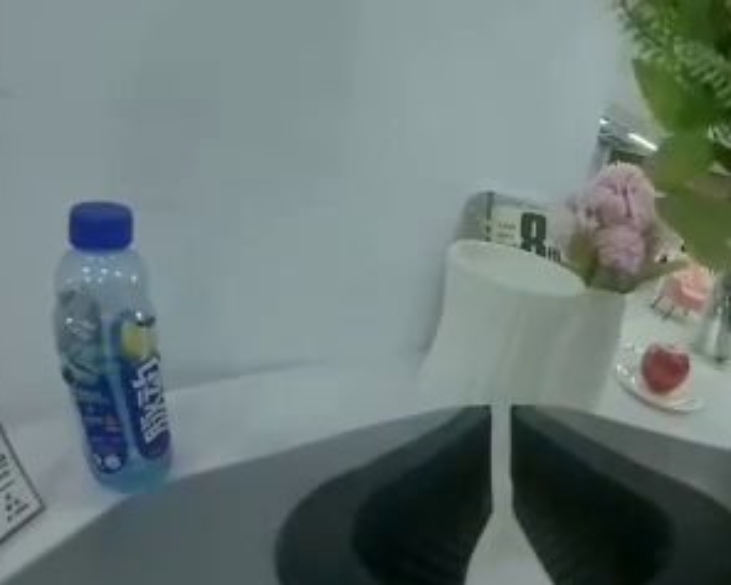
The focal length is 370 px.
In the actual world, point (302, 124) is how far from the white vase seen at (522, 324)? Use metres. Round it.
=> Around 0.30 meters
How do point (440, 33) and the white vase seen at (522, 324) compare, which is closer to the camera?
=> The white vase seen at (522, 324)
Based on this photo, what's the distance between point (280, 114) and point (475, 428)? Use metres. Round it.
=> Around 0.35 meters
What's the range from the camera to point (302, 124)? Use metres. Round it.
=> Around 0.36 meters
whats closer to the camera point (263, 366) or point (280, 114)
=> Point (280, 114)
